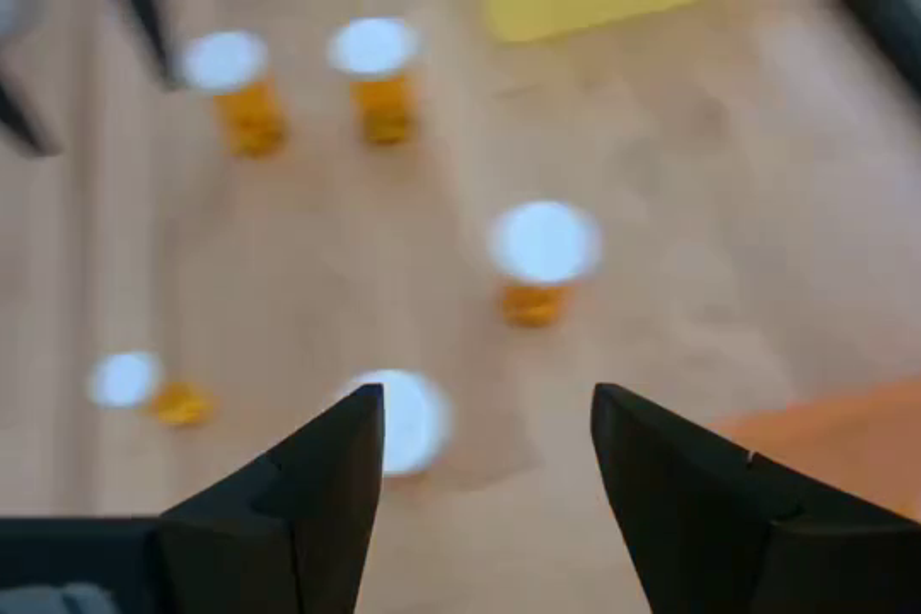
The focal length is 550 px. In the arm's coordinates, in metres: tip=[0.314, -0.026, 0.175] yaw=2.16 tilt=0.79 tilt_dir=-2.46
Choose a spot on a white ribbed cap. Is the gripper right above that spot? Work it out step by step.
White ribbed cap: at (224, 60)
Going straight down, the gripper lands at: (488, 500)
Error right in the image ≈ -0.145 m
Error up in the image ≈ 0.238 m
Image right, in the arm's axes = (cos(yaw), sin(yaw)) = (cos(2.16), sin(2.16)) = (-0.556, 0.831)
Image up, in the arm's axes = (-sin(yaw), cos(yaw)) = (-0.831, -0.556)
Move = error right × image right + error up × image up = -0.145 × (-0.556, 0.831) + 0.238 × (-0.831, -0.556) = (-0.117, -0.253) m
New position = tip + move = (0.314, -0.026) + (-0.117, -0.253) = (0.197, -0.279) m
Length of the move = √((-0.117)² + (-0.253)²) = 0.279 m
Lined up (within 0.02 m)? 0.279 ≥ 0.02, so no
